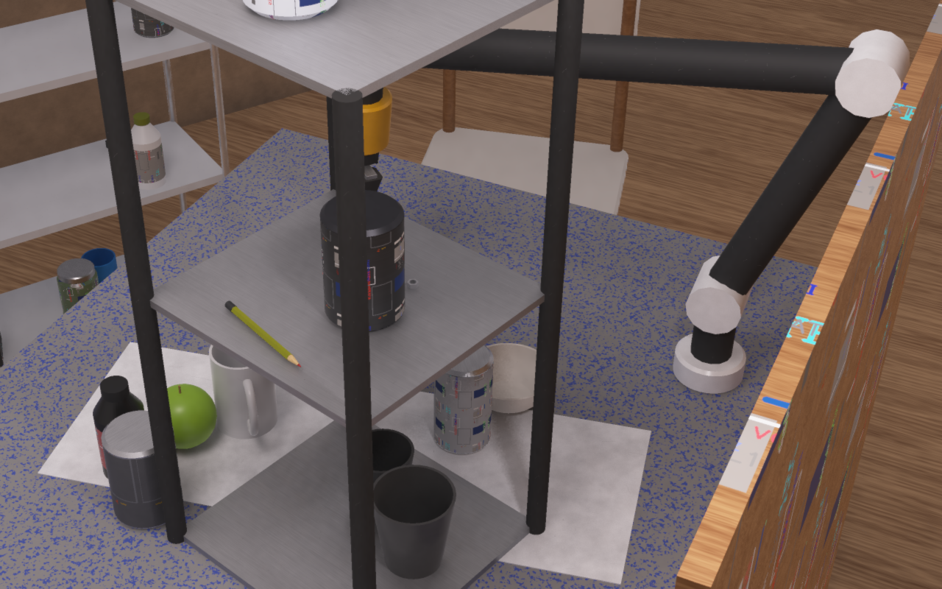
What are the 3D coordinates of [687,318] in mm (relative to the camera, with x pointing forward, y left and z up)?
(1824, -283, -31)

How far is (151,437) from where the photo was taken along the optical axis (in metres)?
1.453

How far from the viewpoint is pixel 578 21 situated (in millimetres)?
1153

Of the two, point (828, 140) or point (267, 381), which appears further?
point (267, 381)

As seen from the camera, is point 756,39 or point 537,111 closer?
point 537,111

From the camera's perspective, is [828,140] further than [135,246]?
Yes

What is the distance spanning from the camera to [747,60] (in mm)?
1462

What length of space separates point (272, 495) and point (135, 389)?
264 millimetres

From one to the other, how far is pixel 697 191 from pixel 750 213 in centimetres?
229.2

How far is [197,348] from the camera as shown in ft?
5.748

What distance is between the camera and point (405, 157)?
395.7 cm

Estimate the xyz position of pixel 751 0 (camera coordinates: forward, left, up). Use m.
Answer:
(4.864, -0.977, 1.023)

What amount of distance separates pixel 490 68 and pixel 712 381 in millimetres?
461

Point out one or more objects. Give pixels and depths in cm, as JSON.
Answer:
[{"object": "can", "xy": [133, 470], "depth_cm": 144.4}, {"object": "mug", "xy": [241, 397], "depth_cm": 158.0}]

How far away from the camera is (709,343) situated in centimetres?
167.6

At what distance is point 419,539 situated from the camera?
4.565ft

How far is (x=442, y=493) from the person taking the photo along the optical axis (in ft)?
4.725

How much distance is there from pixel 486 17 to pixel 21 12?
283.8 centimetres
